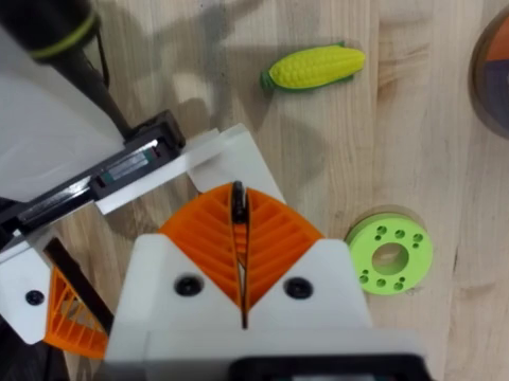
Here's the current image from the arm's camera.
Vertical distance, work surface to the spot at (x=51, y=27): 0.283 m
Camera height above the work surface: 0.373 m
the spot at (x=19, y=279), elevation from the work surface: 0.186 m
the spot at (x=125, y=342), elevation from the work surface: 0.296 m
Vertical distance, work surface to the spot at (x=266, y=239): 0.252 m
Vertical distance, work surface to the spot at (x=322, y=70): 0.031 m
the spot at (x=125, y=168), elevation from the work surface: 0.190 m
